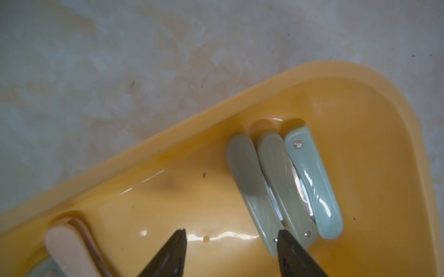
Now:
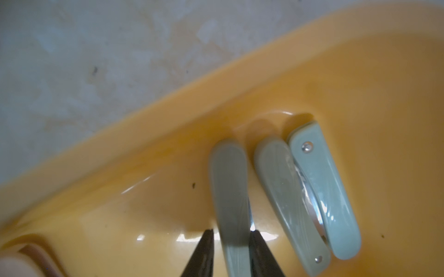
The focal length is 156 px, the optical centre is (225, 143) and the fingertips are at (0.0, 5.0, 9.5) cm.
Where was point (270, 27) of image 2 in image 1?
[266, 54]
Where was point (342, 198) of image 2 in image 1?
[326, 187]
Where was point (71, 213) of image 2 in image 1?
[106, 195]
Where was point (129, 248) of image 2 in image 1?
[150, 225]
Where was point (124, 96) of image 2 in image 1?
[153, 103]
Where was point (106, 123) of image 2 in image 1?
[139, 124]
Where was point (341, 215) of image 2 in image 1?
[325, 201]
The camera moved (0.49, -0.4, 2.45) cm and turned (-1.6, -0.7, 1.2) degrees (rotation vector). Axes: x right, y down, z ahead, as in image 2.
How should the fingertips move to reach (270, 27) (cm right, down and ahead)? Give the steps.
Match in image 1: (266, 54)
Lens distortion: small
With the camera's turn undone = (266, 54) rotated by (1.6, 0.7, -1.2) degrees = (267, 47)
Disparity in y = 47 − 27 = 20 px
Pixels from centre = 47 − 143 = -96 px
Depth = (focal length × move down − pixels from centre × move ahead) ÷ disparity = (156 × (-0.4) − (-96) × 2.45) ÷ 20 = (-62.4 − (-235.2)) ÷ 20 = 172.8 ÷ 20 = 8.6 cm
Right of the camera ≈ 2.5 cm
Down from the camera ≈ -6.1 cm
Offset = (right, down, depth) − fingertips = (2.5, -6.1, 8.6) − (0.0, 5.0, 9.5) = (2.5, -11.1, -0.9) cm
Would closing now pinch that exact spot? no
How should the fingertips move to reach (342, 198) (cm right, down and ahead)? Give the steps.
Match in image 1: (326, 187)
Lens distortion: small
With the camera's turn undone = (326, 187) rotated by (1.6, 0.7, -1.2) degrees = (329, 181)
Disparity in y = 181 − 198 = -17 px
Pixels from centre = 181 − 143 = 38 px
Depth = (focal length × move down − pixels from centre × move ahead) ÷ disparity = (156 × (-0.4) − 38 × 2.45) ÷ (-17) = (-62.4 − 93.1) ÷ (-17) = -155.5 ÷ (-17) = 9.1 cm
Right of the camera ≈ 6.8 cm
Down from the camera ≈ 3.0 cm
Offset = (right, down, depth) − fingertips = (6.8, 3.0, 9.1) − (0.0, 5.0, 9.5) = (6.8, -2.0, -0.4) cm
Would closing now pinch that exact spot? no
